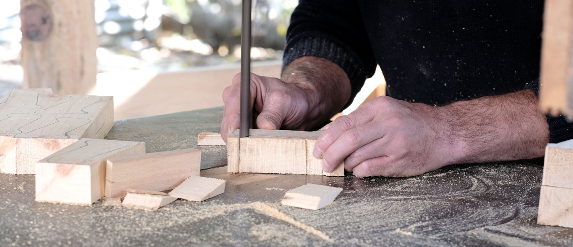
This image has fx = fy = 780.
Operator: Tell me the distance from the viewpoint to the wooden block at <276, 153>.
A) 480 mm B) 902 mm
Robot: B
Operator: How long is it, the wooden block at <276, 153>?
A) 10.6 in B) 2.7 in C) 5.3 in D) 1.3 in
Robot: C
